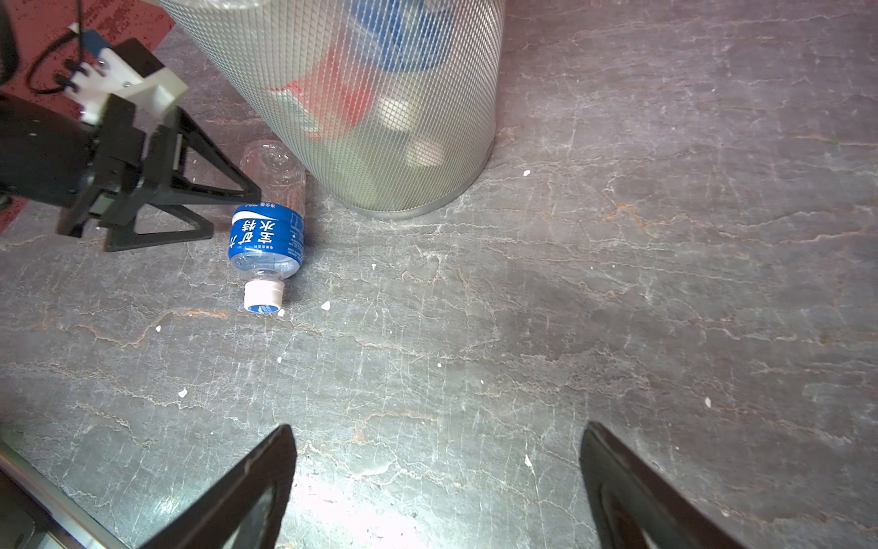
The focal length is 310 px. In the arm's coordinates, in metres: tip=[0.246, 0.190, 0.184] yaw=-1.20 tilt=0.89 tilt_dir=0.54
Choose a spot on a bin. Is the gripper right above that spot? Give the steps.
Bin: pixel (380, 95)
Spot straight below the gripper: (473, 421)
Offset right in the picture ≈ -0.037 m
Offset up in the picture ≈ 0.178 m
Picture right, in the arm's axes = (cos(yaw), sin(yaw)) = (cos(-1.20), sin(-1.20)) = (0.362, -0.932)
Picture up, in the arm's axes = (-sin(yaw), cos(yaw)) = (0.932, 0.362)
Move = offset right * picture right + offset up * picture up = -0.037 * (0.362, -0.932) + 0.178 * (0.932, 0.362) = (0.153, 0.099) m
New position = tip + move = (0.246, 0.190) + (0.153, 0.099) = (0.399, 0.289) m
Length of the move = sqrt(0.153^2 + 0.099^2) = 0.182 m
Lined up (within 0.02 m)? 0.182 >= 0.02, so no
